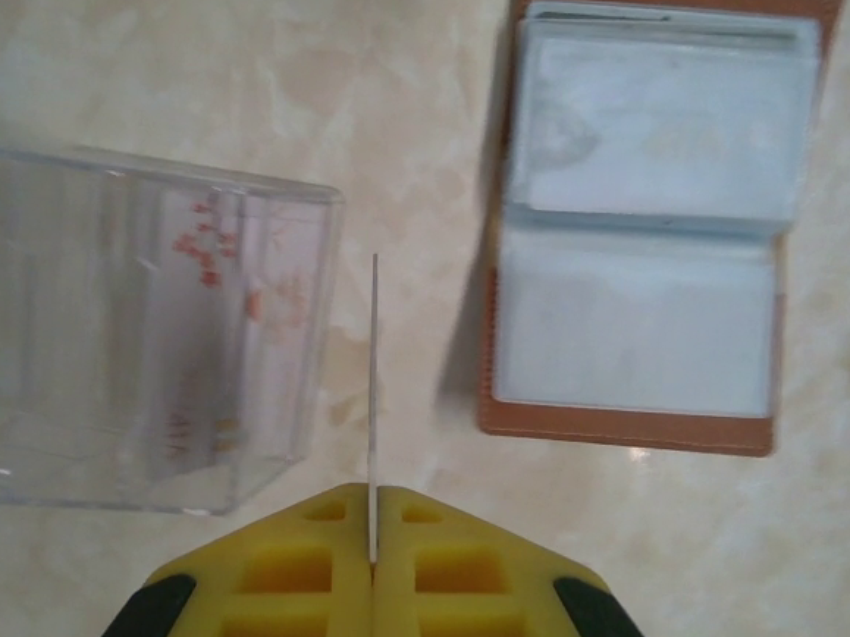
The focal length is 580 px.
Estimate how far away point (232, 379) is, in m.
0.19
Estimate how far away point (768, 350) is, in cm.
19.9
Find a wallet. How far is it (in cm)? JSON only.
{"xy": [662, 99], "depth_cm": 18.6}
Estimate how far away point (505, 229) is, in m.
0.20
